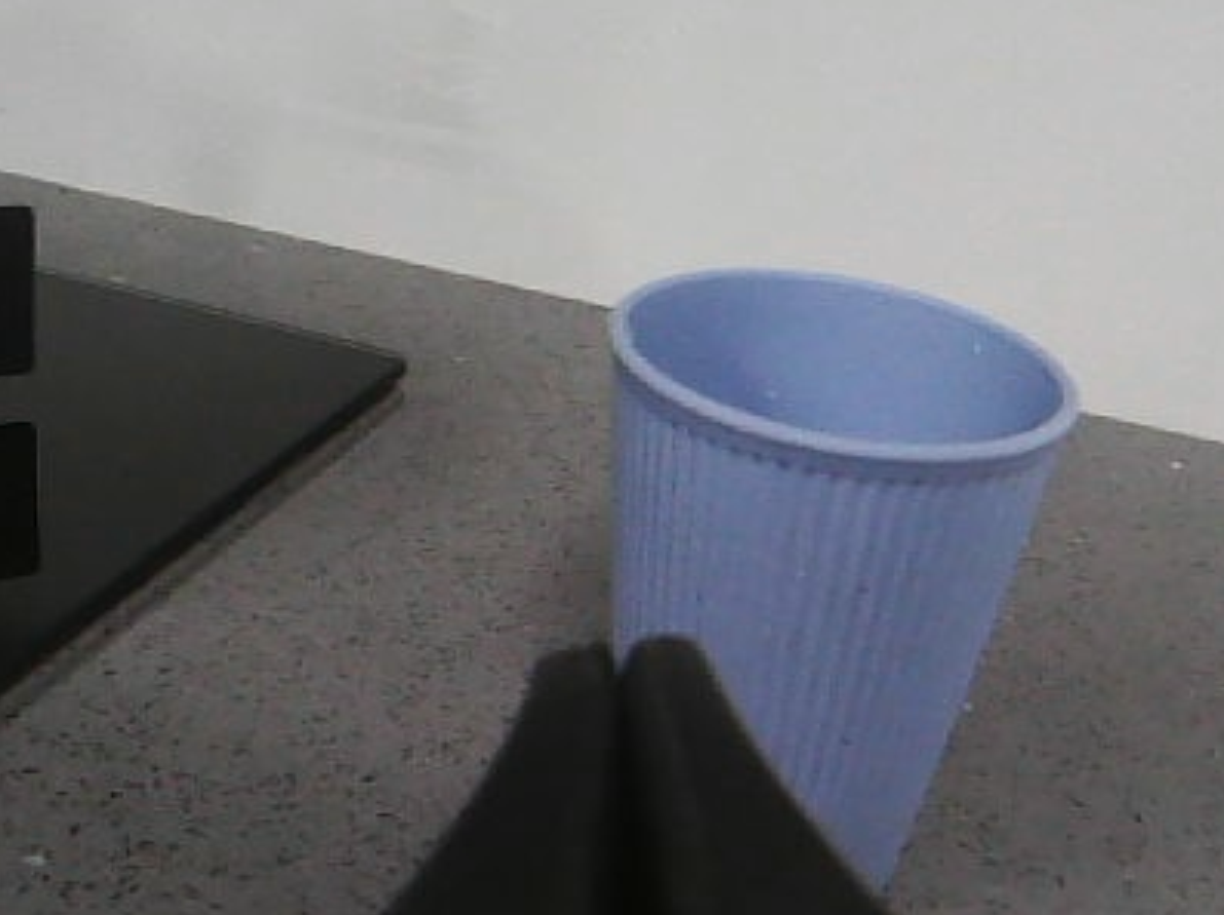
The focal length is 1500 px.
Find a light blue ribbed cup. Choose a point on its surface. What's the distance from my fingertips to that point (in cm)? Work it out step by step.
Where the fingertips would meet: pixel (642, 756), depth ≈ 11.7 cm
Light blue ribbed cup: pixel (840, 442), depth ≈ 22.7 cm
Forward = object depth - fingertip depth = 22.7 - 11.7 = 11.0 cm
Right of the fingertips ≈ 3.0 cm
Down from the fingertips ≈ -1.7 cm
Straight-line distance = √(forward² + right² + down²) = √(11.0² + 3.0² + (-1.7)²) = 11.5 cm
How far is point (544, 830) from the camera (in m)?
0.085
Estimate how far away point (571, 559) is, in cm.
40.1
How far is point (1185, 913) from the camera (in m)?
0.300
